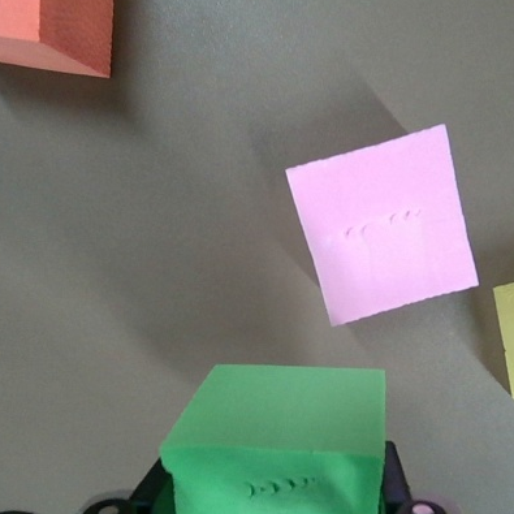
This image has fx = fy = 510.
### width of the pink block at (379, 208)?
58 mm

### What's the depth to the pink block at (379, 208)?
189 mm

